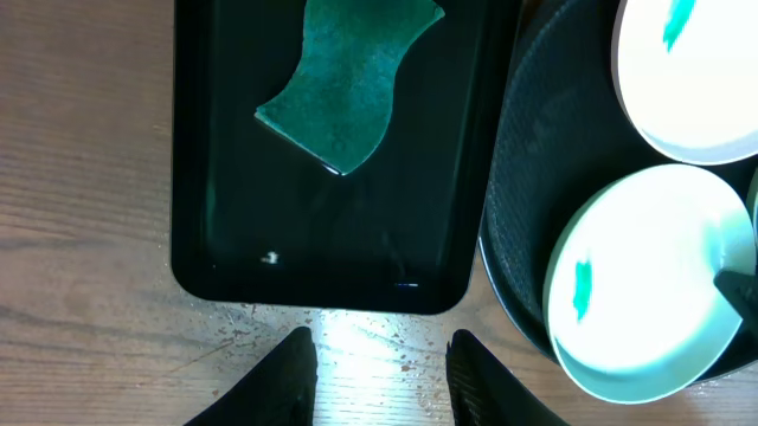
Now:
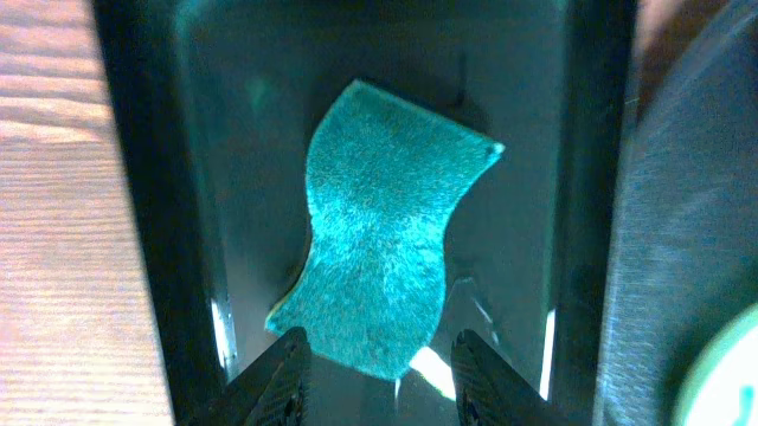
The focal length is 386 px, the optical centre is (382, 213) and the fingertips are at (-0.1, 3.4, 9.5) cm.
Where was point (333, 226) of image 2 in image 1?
[319, 46]
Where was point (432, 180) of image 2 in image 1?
[395, 22]
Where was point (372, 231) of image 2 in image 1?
[348, 51]
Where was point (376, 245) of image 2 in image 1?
[349, 61]
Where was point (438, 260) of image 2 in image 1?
[390, 88]
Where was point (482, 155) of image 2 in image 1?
[431, 10]
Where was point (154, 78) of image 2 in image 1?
out of view
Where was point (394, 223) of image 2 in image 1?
[365, 47]
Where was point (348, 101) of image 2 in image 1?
out of view
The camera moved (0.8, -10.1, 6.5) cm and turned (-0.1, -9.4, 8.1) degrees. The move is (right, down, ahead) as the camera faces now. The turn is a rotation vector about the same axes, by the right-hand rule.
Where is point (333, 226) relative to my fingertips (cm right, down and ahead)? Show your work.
Same point in image 1: (319, 46)
Lens distortion: small
Corrected for the turn = (319, 46) rotated by (0.1, 9.4, -8.1) degrees = (360, 54)
Disparity in y = 54 - 226 = -172 px
Pixels from centre = 54 - 213 = -159 px
Depth = (focal length * move down - pixels from centre * move ahead) / disparity = (386 * (-10.1) - (-159) * 6.5) / (-172) = (-3898.6 - (-1033.5)) / (-172) = -2865.1 / (-172) = 16.7 cm
Right of the camera = (x - centre x) * depth / focal length = (333 - 382) * 16.7 / 386 = -2.1 cm
Down from the camera = (y - centre y) * depth / focal length = (226 - 213) * 16.7 / 386 = 0.6 cm
Offset = (right, down, depth) - fingertips = (-2.1, 0.6, 16.7) - (-0.1, 3.4, 9.5) = (-2.0, -2.8, 7.2) cm
Between the fingers? no
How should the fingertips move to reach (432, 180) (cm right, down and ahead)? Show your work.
Same point in image 1: (395, 22)
Lens distortion: small
Corrected for the turn = (395, 22) rotated by (0.1, 9.4, -8.1) degrees = (431, 14)
Disparity in y = 14 - 180 = -166 px
Pixels from centre = 14 - 213 = -199 px
Depth = (focal length * move down - pixels from centre * move ahead) / disparity = (386 * (-10.1) - (-199) * 6.5) / (-166) = (-3898.6 - (-1293.5)) / (-166) = -2605.1 / (-166) = 15.7 cm
Right of the camera = (x - centre x) * depth / focal length = (432 - 382) * 15.7 / 386 = 2.0 cm
Down from the camera = (y - centre y) * depth / focal length = (180 - 213) * 15.7 / 386 = -1.3 cm
Offset = (right, down, depth) - fingertips = (2.0, -1.3, 15.7) - (-0.1, 3.4, 9.5) = (2.1, -4.7, 6.2) cm
Between the fingers? no
